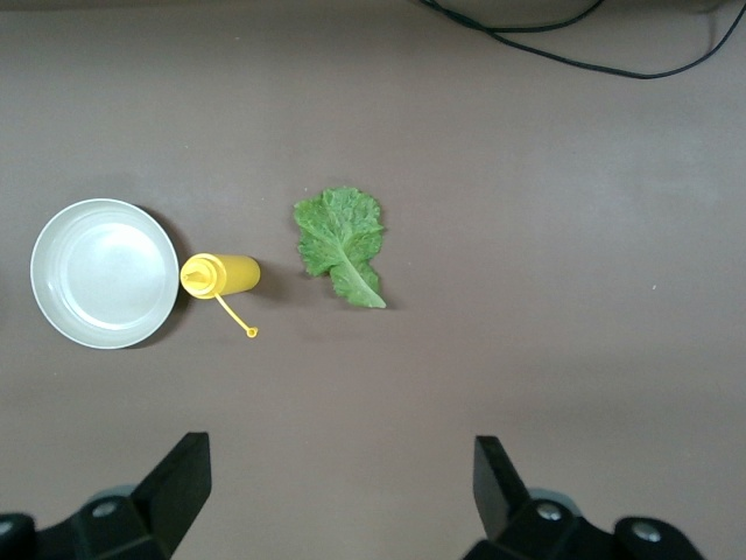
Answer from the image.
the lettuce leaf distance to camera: 582 millimetres.
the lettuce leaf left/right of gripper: Left.
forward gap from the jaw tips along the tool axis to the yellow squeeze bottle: 259 millimetres.
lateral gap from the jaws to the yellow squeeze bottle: Left by 138 millimetres.
